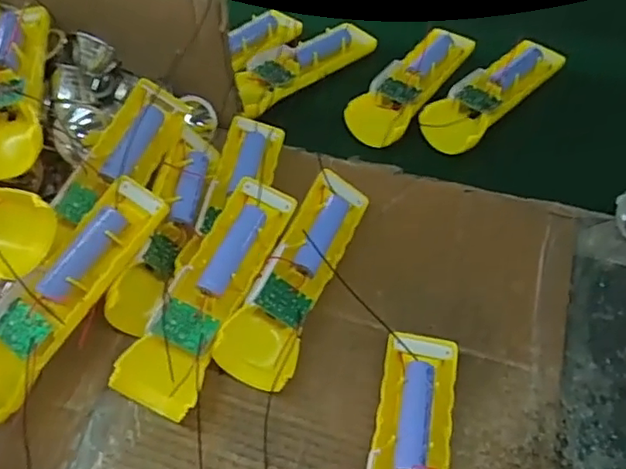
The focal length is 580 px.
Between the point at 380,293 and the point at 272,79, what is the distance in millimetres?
209

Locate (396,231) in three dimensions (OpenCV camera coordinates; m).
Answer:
(0.060, -0.003, 0.420)

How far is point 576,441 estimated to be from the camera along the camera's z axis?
34.2 cm

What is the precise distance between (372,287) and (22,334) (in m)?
0.219

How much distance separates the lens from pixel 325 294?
0.391 meters

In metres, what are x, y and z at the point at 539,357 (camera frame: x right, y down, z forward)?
(0.141, 0.077, 0.363)

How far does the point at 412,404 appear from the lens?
328 millimetres

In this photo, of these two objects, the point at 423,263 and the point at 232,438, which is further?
the point at 423,263

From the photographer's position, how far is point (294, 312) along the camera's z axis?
1.206 feet

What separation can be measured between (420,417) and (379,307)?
88 mm

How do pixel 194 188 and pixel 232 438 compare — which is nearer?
pixel 232 438

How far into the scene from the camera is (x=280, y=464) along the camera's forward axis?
34.0 cm

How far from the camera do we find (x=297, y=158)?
46.3 centimetres

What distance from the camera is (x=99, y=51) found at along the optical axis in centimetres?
42.8

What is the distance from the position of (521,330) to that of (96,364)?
0.891 ft

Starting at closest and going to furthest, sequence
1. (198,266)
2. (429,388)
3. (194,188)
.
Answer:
(429,388) → (198,266) → (194,188)

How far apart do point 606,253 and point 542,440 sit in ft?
0.458

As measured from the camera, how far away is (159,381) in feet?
1.140

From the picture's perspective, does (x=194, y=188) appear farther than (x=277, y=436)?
Yes

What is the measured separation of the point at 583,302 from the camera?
0.382 metres

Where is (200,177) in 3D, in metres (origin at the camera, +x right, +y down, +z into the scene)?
(-0.079, -0.040, 0.411)

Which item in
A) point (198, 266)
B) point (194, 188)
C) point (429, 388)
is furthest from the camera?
point (194, 188)

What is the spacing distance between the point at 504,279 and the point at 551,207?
6.7cm
